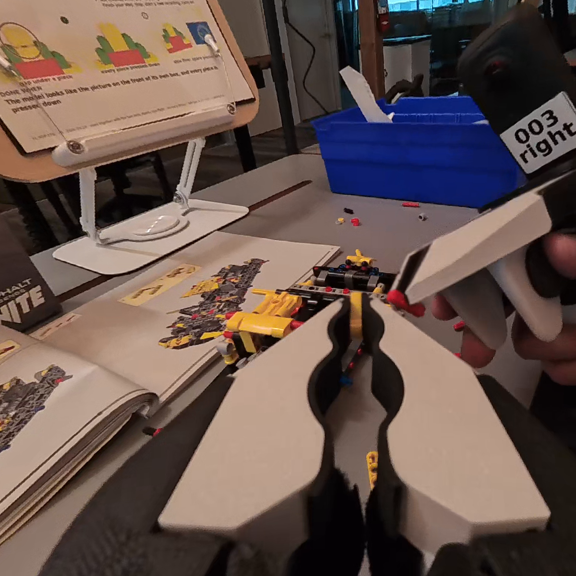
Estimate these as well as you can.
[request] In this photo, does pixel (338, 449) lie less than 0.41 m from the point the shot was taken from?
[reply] Yep
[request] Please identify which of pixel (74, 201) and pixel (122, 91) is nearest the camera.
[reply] The closer one is pixel (122, 91).
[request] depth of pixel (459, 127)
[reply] Maybe 0.463 m.
